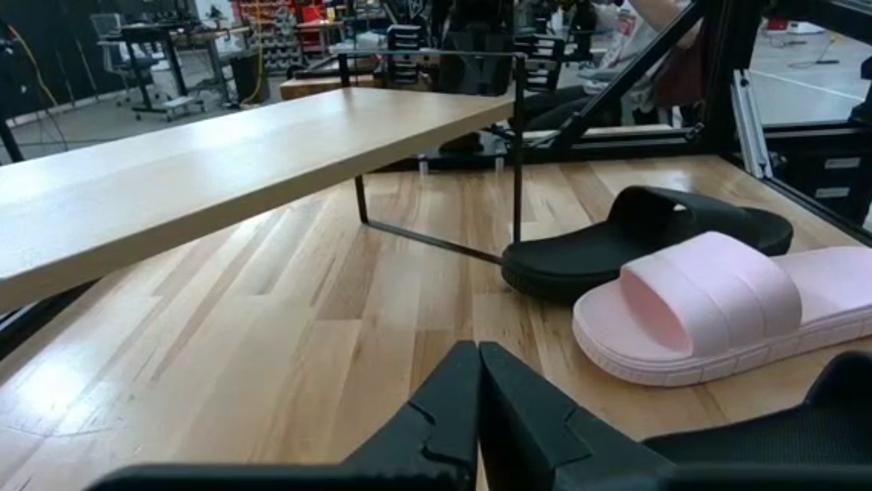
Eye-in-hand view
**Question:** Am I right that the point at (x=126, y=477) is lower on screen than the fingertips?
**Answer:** Yes.

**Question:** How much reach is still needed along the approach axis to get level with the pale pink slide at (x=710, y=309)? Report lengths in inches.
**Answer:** Estimated 7.0 inches.

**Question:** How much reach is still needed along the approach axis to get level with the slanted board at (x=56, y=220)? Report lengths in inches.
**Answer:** Estimated 4.5 inches.

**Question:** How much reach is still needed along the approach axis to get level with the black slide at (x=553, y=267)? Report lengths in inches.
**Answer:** Estimated 10.7 inches.

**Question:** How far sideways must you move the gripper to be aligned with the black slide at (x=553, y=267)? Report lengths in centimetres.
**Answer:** About 7.7 centimetres to the right.

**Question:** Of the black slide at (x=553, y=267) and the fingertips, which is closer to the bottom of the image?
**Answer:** The fingertips are nearer the bottom of the image than the black slide at (x=553, y=267).

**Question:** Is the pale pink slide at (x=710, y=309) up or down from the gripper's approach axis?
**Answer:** Go down.

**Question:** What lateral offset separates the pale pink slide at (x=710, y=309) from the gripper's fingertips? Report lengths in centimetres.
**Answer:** From here, 15.2 centimetres to the right.

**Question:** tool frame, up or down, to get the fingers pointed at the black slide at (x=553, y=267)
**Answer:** Move down.

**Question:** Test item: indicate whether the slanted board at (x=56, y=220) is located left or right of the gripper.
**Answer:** I'd say left.

